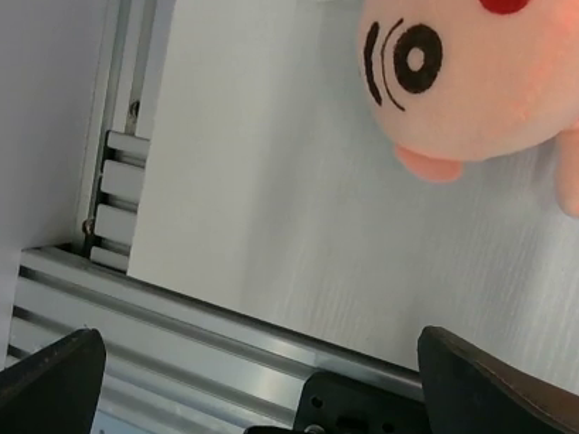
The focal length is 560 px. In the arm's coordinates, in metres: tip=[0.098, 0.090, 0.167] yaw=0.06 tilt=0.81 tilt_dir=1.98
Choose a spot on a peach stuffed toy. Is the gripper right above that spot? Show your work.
Peach stuffed toy: at (507, 43)
Going straight down, the gripper lands at: (364, 271)
Offset right in the image ≈ 0.062 m
Offset up in the image ≈ 0.088 m
Image right, in the arm's axes = (cos(yaw), sin(yaw)) = (cos(0.06), sin(0.06)) = (0.998, 0.060)
Image up, in the arm's axes = (-sin(yaw), cos(yaw)) = (-0.060, 0.998)
Move = offset right × image right + offset up × image up = 0.062 × (0.998, 0.060) + 0.088 × (-0.060, 0.998) = (0.057, 0.092) m
New position = tip + move = (0.098, 0.090) + (0.057, 0.092) = (0.155, 0.182) m
Distance to move = √(0.057² + 0.092²) = 0.108 m
Lined up (within 0.02 m)? 0.108 ≥ 0.02, so no
